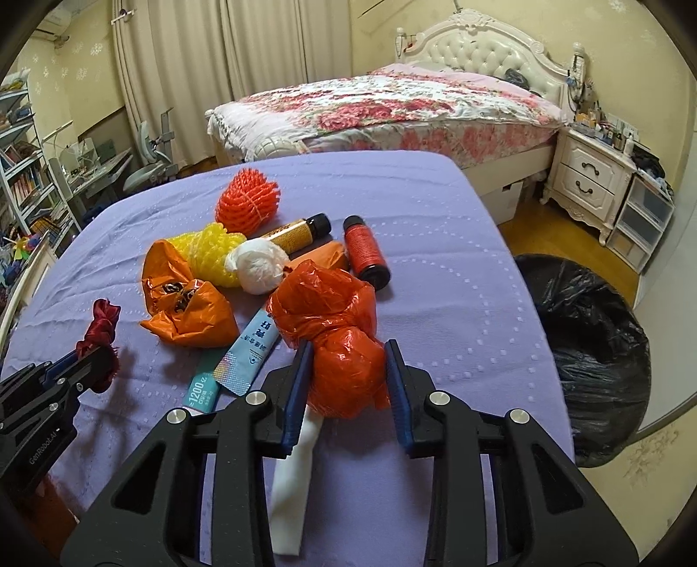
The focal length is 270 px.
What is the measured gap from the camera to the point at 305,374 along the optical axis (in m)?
0.10

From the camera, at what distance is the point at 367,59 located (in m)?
2.40

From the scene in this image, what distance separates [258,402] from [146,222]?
15.33 inches

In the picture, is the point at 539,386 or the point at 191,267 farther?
the point at 191,267

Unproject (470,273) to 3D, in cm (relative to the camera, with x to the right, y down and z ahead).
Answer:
(9.1, -0.6, 18.9)

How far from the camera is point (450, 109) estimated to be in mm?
694

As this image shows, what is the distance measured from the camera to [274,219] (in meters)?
0.27

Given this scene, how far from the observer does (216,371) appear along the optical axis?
0.14m

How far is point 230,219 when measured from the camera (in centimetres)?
22.1

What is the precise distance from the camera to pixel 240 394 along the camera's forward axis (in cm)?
13.9

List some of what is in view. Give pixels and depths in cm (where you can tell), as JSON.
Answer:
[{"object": "black bag", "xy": [588, 349]}, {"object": "floral bed", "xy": [392, 105], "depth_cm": 64.7}, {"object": "white strip", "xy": [296, 476], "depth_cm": 10.2}, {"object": "ribbon", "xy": [103, 325]}, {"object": "knotted red-orange plastic bag", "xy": [336, 332], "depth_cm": 11.4}, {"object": "white nightstand", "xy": [588, 175]}]

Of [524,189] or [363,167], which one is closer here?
[363,167]

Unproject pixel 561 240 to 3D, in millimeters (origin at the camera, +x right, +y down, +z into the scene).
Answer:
(1182, -231, 1140)

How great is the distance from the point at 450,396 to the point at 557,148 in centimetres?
179.1

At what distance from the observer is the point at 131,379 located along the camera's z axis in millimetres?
146

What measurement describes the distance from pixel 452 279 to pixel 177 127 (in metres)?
2.91

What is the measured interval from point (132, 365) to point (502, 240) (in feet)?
1.09
